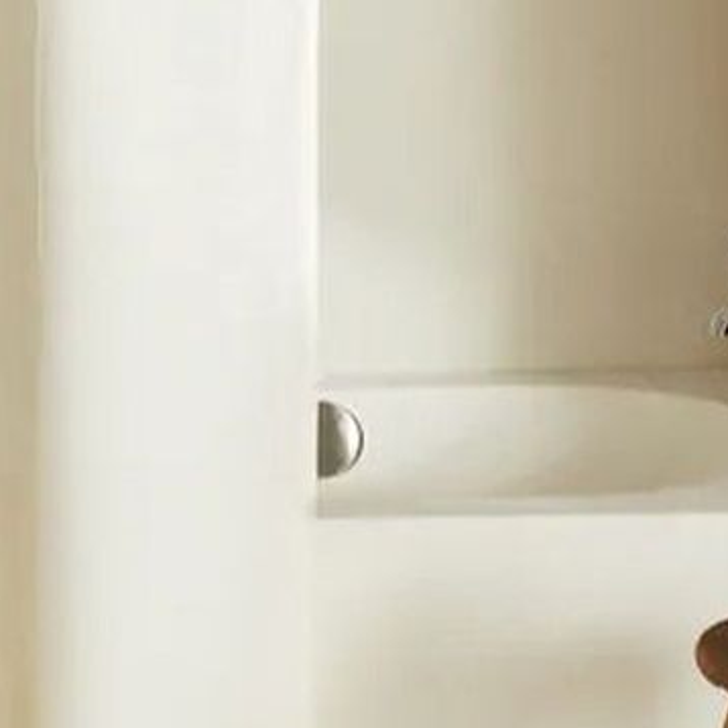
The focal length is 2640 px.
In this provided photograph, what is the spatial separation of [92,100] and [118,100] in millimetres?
26

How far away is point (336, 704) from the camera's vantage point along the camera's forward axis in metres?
2.81

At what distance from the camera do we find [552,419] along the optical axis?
11.8 ft

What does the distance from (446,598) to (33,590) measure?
436 mm

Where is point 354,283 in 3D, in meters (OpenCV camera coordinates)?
(-0.01, -0.11, 3.67)

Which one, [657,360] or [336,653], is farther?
[657,360]

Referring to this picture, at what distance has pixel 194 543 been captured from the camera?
2.66 meters

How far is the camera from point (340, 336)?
3670 millimetres

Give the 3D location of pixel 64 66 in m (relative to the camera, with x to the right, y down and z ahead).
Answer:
(-0.29, -0.29, 2.58)

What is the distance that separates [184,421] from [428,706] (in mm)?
432

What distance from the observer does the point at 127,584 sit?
104 inches

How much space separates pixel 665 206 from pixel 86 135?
1.26 m

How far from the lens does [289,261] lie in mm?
2648

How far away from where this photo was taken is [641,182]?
3639mm

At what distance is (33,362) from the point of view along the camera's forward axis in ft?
8.87

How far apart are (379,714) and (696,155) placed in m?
1.14

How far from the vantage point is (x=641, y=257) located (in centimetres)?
365

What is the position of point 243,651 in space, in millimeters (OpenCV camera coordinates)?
(-123, 293, 2688)

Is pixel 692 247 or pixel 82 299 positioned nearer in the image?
pixel 82 299

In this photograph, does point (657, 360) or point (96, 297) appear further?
point (657, 360)

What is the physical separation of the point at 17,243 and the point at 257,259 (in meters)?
0.26
